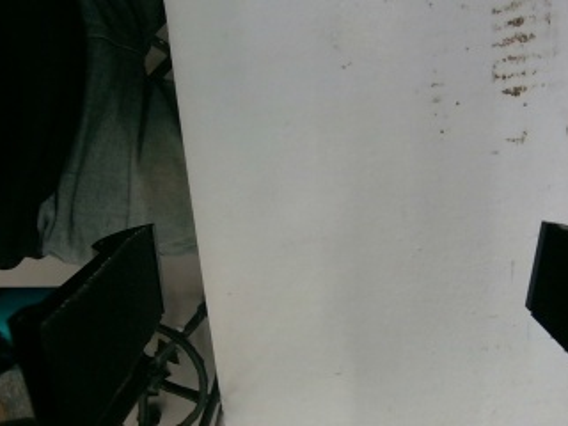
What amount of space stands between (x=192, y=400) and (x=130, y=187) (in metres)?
0.795

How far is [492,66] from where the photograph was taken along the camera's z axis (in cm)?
25.8

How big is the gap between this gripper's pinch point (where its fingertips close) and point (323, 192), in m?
0.175

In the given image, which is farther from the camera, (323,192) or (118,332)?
(323,192)

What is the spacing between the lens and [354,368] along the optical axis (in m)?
0.310

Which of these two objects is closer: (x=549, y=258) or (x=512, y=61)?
(x=549, y=258)

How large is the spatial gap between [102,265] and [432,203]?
250 millimetres

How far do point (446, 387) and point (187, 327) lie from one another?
2.573 feet

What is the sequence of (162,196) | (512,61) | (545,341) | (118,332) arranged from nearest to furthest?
(118,332)
(512,61)
(545,341)
(162,196)

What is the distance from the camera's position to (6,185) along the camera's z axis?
352 millimetres

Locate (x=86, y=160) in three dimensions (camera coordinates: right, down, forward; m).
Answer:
(-0.193, -0.051, 0.385)

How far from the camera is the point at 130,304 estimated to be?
84mm

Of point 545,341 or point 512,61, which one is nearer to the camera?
point 512,61

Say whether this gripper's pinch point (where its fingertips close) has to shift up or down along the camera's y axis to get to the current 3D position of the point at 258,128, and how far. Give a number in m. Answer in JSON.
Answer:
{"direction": "up", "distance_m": 0.067}

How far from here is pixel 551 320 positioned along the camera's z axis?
0.088m

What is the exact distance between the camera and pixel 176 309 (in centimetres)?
109.7

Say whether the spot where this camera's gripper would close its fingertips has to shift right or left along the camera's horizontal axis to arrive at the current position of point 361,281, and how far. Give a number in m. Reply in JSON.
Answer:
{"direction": "right", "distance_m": 0.045}

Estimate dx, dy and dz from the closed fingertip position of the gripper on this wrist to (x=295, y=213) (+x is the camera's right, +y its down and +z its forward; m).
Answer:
(-0.005, -0.006, 0.178)

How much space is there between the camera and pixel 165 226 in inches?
15.96

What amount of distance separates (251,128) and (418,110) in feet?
0.392

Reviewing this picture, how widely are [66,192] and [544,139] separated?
417mm

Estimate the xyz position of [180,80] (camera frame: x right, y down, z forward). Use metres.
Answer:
(-0.074, -0.095, 0.280)

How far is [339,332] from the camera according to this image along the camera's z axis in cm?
30.5

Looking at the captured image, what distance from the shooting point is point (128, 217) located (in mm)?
396

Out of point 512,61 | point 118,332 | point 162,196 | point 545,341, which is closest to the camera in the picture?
point 118,332

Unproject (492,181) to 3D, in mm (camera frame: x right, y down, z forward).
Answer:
(152, -23, 272)

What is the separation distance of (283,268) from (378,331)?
0.298 feet
